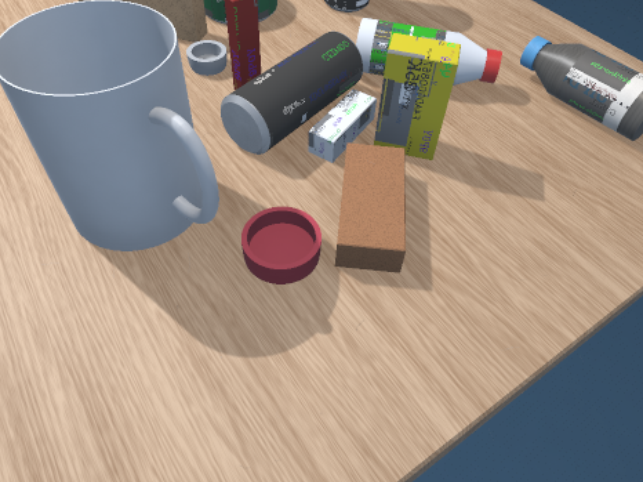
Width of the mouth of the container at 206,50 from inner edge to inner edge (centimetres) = 2.8
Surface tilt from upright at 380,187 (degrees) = 90
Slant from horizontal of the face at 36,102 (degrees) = 90
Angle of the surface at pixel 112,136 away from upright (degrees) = 0
